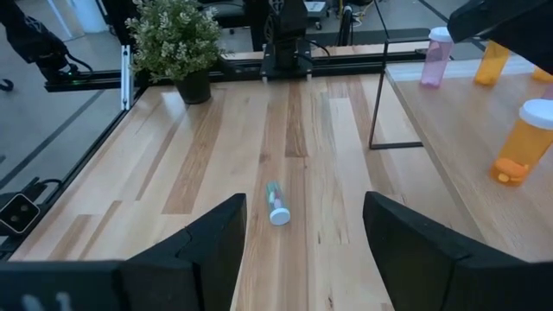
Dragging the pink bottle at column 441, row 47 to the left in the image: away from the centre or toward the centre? toward the centre
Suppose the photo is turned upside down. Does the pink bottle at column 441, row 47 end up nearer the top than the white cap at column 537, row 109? no
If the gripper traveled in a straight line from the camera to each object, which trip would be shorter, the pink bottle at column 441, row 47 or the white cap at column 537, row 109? the white cap
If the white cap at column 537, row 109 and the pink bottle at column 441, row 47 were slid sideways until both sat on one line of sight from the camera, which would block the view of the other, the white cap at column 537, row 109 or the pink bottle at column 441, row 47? the white cap
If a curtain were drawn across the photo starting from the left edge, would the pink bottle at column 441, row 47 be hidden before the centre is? no
